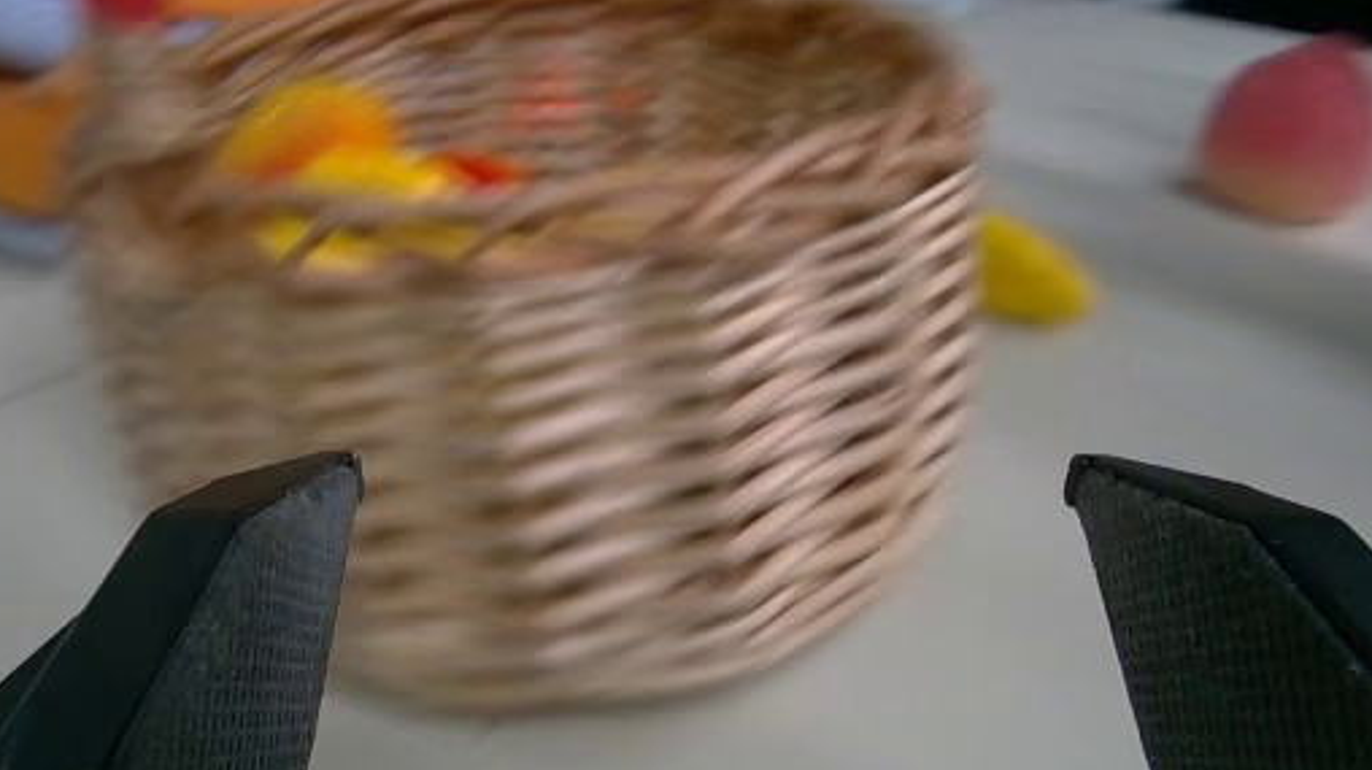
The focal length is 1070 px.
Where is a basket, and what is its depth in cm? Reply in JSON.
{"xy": [654, 422], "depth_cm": 17.8}
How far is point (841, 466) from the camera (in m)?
0.198
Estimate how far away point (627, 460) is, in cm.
18.0
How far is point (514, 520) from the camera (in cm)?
18.3
